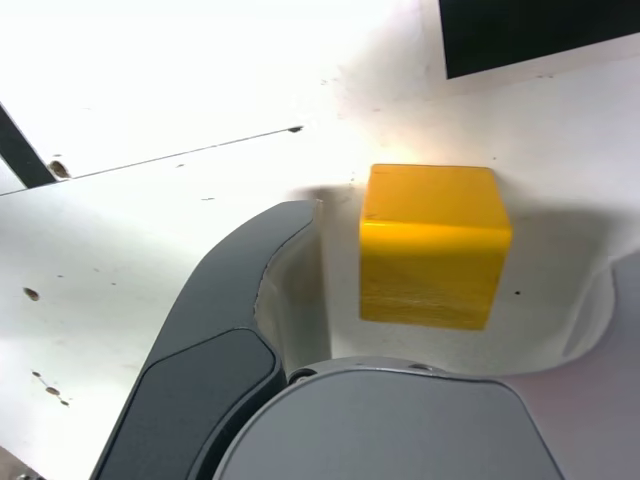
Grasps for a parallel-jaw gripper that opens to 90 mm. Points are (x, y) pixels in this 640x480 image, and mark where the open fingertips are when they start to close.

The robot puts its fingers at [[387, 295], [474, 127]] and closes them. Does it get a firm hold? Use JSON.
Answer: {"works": true}

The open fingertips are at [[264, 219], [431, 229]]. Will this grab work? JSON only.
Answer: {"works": false, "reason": "finger_hits_object"}

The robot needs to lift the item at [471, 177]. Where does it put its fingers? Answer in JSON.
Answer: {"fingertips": [[337, 220], [516, 233]]}

